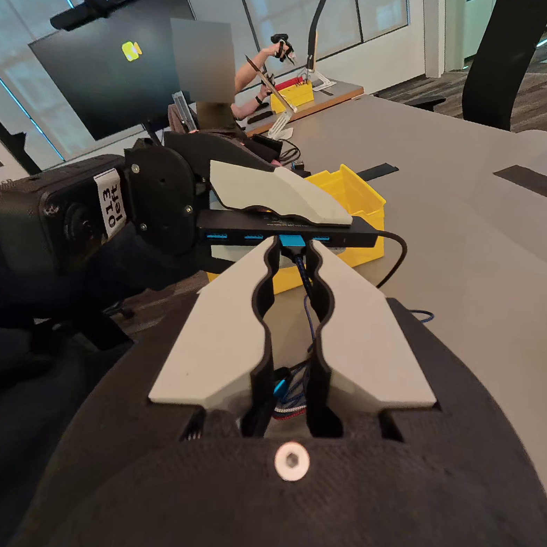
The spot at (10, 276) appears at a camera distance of 33 cm.
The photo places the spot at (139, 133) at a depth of 410 cm.
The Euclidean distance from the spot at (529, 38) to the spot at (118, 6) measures 362 cm.
